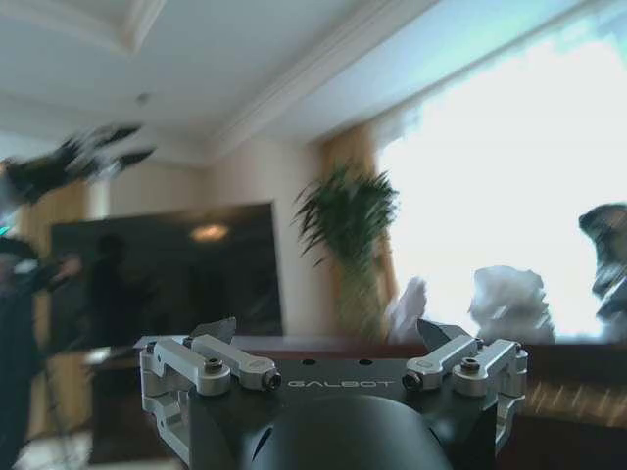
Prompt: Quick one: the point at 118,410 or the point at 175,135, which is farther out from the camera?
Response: the point at 175,135

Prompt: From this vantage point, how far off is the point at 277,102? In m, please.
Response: around 2.78 metres

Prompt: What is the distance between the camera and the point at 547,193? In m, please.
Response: around 2.23 metres

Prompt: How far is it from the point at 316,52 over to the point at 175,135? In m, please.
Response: around 1.60 metres

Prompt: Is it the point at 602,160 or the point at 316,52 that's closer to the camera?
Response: the point at 602,160

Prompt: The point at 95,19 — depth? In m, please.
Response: around 2.18 metres

